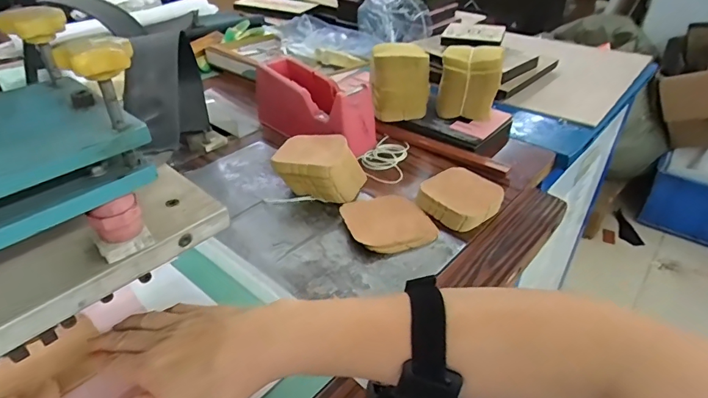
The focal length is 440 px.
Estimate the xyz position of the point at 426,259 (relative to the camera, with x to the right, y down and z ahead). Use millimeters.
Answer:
(74, 62, 455)

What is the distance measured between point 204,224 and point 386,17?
64.6cm

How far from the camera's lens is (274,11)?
1.144 metres

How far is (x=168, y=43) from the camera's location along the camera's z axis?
1.753 ft

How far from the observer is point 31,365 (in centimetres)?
35.2

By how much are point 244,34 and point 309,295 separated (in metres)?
0.707

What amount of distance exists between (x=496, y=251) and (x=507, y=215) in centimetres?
6.5

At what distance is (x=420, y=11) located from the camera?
818mm

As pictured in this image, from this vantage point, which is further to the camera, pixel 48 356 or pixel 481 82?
pixel 481 82

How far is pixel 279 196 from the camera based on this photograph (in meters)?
0.548

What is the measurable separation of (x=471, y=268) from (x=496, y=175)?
190 mm

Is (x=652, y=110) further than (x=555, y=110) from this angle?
Yes

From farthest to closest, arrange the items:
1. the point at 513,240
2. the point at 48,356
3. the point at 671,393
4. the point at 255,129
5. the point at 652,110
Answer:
the point at 652,110
the point at 255,129
the point at 513,240
the point at 48,356
the point at 671,393

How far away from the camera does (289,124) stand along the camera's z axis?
2.142ft

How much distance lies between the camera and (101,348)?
34.0 centimetres

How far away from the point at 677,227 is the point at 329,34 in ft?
5.660

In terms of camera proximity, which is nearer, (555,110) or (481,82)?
(481,82)

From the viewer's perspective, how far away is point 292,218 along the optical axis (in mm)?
515

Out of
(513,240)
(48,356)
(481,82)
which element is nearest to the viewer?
(48,356)

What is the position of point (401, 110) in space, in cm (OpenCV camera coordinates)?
(7.1, -13.2, 65.9)

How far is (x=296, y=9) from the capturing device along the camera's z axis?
3.763 ft

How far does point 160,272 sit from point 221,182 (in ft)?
0.547

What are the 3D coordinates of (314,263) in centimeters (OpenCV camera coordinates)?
(-4.1, 6.6, 45.5)
